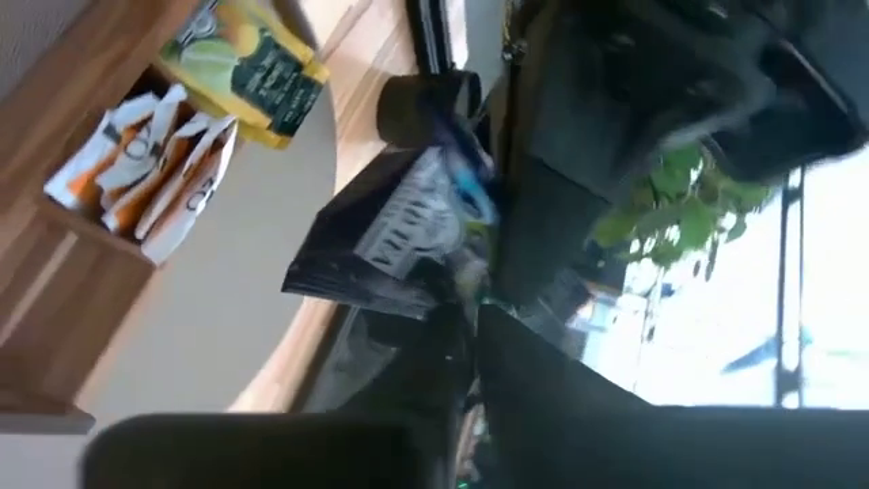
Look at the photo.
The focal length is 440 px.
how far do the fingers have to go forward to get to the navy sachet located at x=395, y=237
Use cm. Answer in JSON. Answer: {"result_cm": 0.6}
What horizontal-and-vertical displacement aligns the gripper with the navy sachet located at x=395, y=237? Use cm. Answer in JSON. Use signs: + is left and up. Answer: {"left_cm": 1.9, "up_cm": 2.0}
